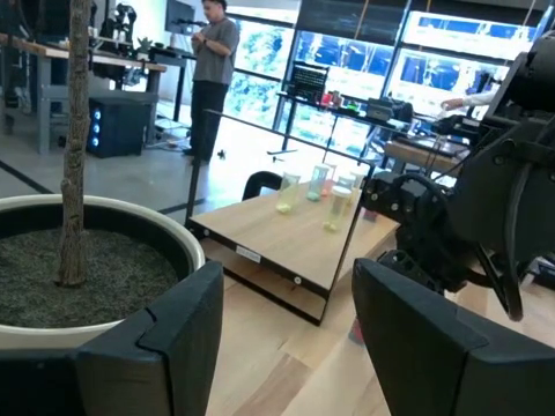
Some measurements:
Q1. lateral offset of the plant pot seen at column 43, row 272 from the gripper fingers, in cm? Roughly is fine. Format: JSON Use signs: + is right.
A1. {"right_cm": -12}

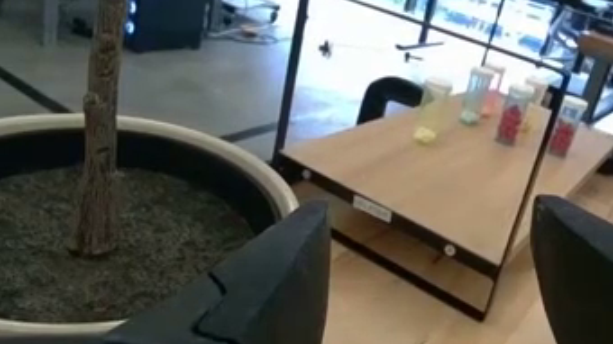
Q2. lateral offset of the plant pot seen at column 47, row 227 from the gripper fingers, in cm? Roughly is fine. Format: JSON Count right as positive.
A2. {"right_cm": -12}

